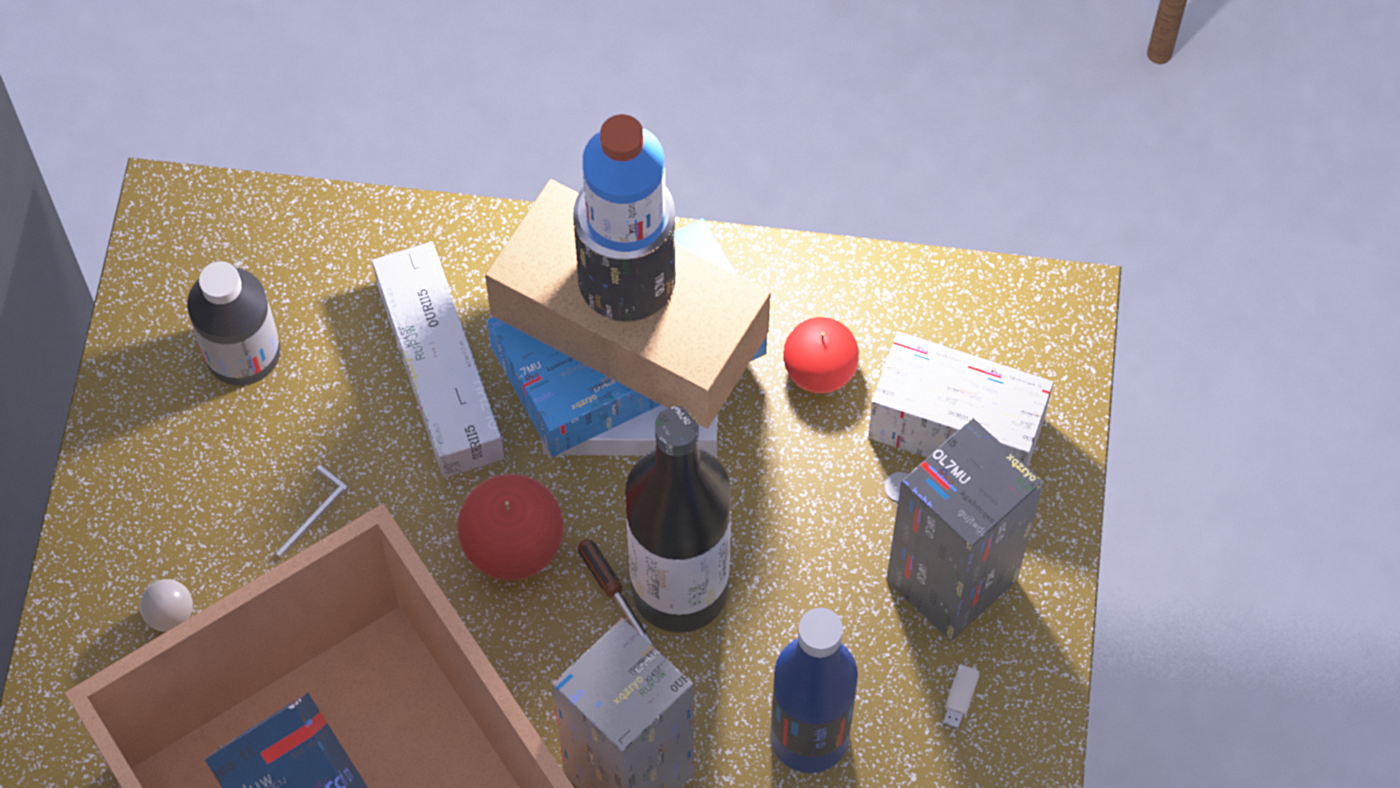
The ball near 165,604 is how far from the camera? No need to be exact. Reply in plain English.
In this image, the depth of the ball near 165,604 is roughly 2.3 m.

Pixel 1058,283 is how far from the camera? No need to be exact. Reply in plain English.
In this image, the depth of pixel 1058,283 is roughly 2.4 m.

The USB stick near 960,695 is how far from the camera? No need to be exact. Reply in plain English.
In this image, the depth of the USB stick near 960,695 is roughly 2.3 m.

